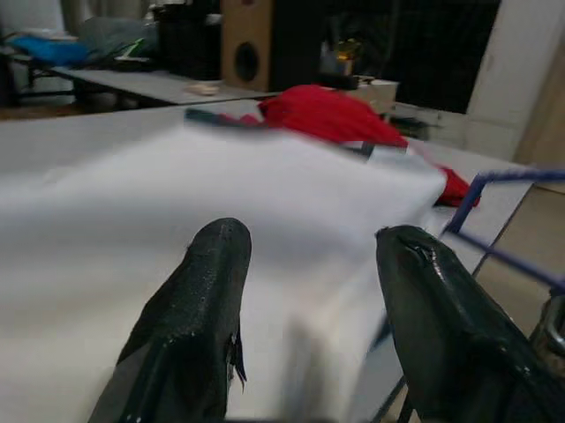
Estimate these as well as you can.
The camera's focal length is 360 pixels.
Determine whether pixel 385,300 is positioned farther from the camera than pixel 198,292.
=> yes
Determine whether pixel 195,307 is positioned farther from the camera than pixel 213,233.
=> no
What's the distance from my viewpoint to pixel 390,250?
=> 0.089m
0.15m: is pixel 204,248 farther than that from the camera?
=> no
